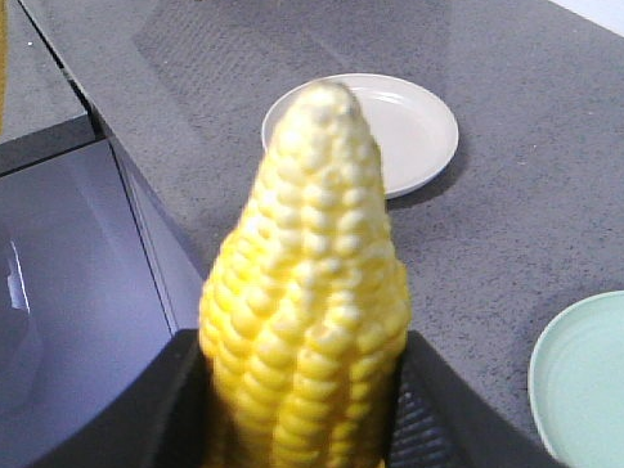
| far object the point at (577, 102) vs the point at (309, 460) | the point at (577, 102) |
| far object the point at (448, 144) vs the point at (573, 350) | the point at (448, 144) |
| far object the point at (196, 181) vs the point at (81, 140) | the point at (81, 140) |
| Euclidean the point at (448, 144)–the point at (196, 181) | 0.260 m |
